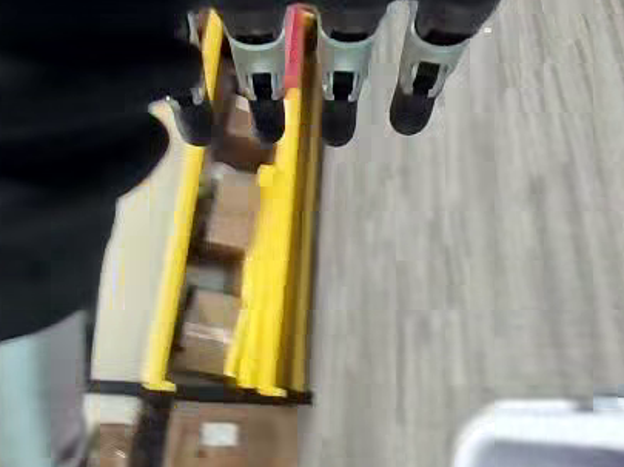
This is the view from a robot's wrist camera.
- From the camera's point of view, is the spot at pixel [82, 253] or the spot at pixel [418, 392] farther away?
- the spot at pixel [418, 392]
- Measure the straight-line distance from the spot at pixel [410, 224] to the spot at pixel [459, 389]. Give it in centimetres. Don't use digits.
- forty-six centimetres
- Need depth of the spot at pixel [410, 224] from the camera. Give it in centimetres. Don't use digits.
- one hundred forty centimetres
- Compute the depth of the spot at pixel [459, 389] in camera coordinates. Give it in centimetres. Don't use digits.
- one hundred fourteen centimetres
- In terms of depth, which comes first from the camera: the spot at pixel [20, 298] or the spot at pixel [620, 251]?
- the spot at pixel [20, 298]
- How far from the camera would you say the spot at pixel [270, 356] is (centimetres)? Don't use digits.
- one hundred sixty-five centimetres
